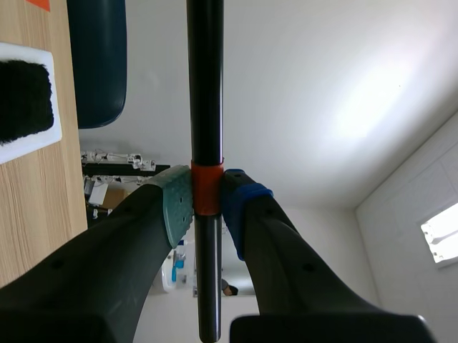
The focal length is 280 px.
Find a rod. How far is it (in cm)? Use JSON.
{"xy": [206, 86], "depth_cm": 10.4}
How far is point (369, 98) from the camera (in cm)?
162.3
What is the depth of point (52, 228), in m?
0.498
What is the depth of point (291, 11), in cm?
119.5
